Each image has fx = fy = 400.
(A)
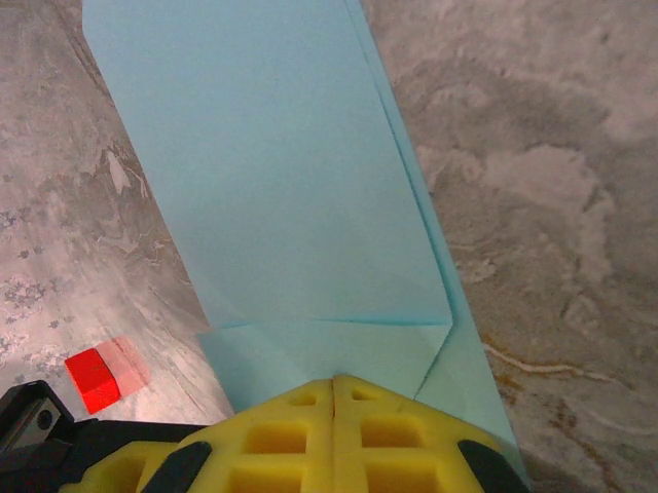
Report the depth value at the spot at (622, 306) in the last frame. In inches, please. 1.8
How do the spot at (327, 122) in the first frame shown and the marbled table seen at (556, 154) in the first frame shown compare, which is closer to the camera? marbled table seen at (556, 154) in the first frame shown
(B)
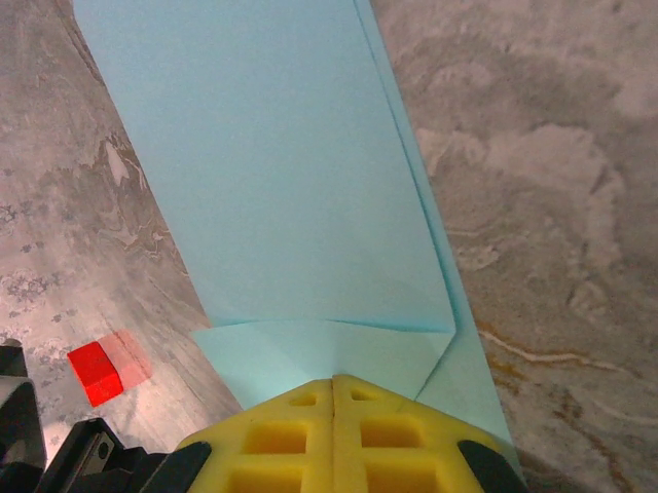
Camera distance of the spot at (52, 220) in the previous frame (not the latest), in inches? 13.7
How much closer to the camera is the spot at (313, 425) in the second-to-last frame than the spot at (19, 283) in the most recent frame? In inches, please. 20.5
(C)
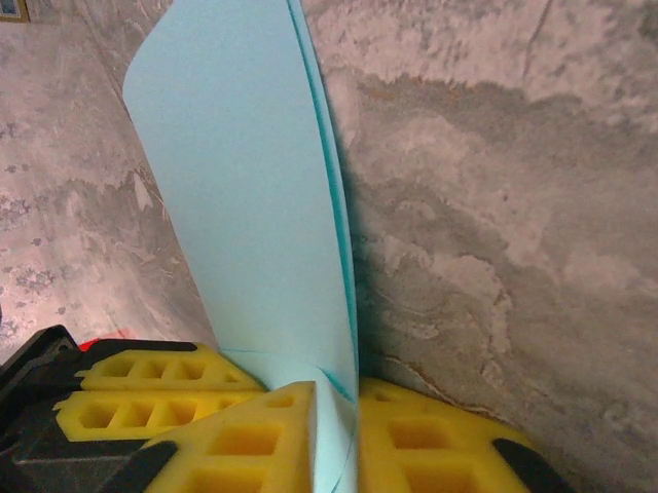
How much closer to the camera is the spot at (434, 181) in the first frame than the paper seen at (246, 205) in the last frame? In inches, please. 2.1
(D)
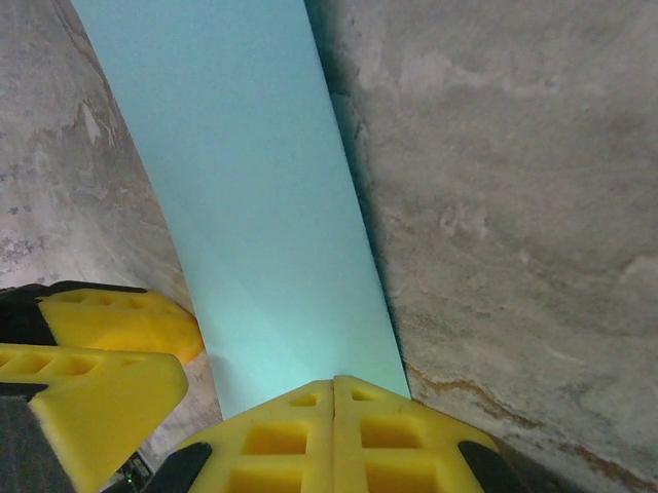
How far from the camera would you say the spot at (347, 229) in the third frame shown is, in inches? 3.3
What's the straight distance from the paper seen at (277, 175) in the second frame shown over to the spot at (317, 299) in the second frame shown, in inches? 1.1
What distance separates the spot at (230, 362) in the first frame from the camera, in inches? 5.5
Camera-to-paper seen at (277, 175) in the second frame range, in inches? 3.3
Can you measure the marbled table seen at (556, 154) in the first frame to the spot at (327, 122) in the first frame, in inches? 1.4
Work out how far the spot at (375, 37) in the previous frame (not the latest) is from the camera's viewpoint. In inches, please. 2.6
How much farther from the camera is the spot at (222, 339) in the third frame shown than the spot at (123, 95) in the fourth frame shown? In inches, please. 1.1
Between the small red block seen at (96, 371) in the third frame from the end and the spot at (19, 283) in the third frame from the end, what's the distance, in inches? 12.4
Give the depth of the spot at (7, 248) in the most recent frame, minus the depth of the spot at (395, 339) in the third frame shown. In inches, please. 20.7
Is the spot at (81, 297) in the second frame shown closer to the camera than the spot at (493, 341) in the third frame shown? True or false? False.
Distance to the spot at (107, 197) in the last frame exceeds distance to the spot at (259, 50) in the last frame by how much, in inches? 5.1
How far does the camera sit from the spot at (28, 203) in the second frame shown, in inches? 18.6
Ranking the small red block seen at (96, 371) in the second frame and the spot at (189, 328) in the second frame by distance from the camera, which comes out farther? small red block seen at (96, 371) in the second frame
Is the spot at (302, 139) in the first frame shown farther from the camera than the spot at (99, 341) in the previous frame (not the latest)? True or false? False.
